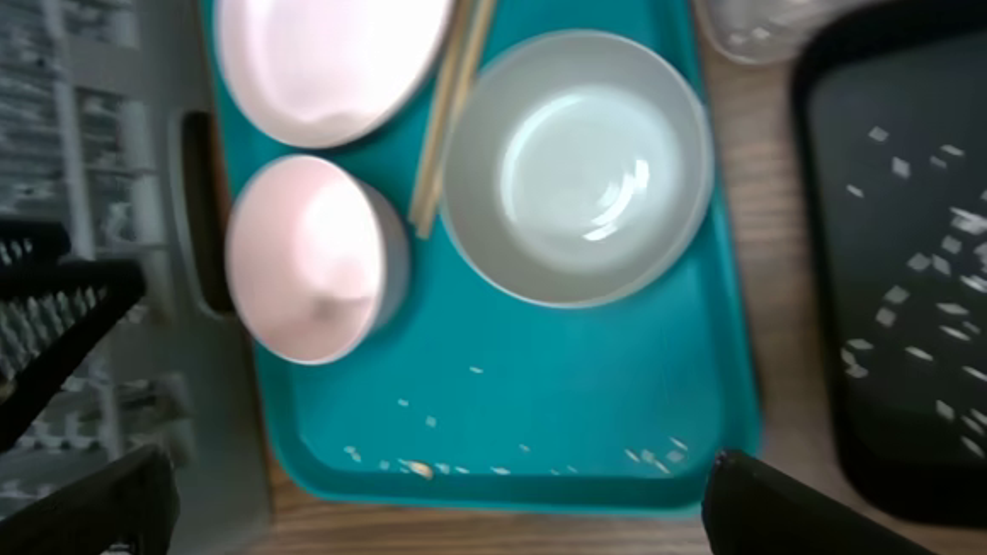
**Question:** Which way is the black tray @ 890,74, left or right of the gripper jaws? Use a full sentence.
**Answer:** In the photo, the black tray @ 890,74 is found to the right of the gripper.

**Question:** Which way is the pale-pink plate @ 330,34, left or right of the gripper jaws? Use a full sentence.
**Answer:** In the photo, the pale-pink plate @ 330,34 is found to the left of the gripper.

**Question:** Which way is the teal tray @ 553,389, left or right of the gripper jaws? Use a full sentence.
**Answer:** In the photo, the teal tray @ 553,389 is found to the right of the gripper.

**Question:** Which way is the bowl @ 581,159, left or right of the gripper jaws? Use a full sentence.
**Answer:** In the photo, the bowl @ 581,159 is found to the right of the gripper.

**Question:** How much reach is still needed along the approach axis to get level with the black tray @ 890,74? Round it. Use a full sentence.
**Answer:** In the gripper's forward direction, the gap from the tips to the black tray @ 890,74 measures 16 cm.

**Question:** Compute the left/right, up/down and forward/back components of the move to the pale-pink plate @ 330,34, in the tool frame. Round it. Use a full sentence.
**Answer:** Move 7 cm to the left, 6 cm up and 32 cm forward.

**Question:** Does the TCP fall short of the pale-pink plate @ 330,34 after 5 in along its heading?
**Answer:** Yes.

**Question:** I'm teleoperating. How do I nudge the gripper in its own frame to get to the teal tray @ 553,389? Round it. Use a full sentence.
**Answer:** Move the gripper 6 cm to the right, 11 cm down and 17 cm forward.

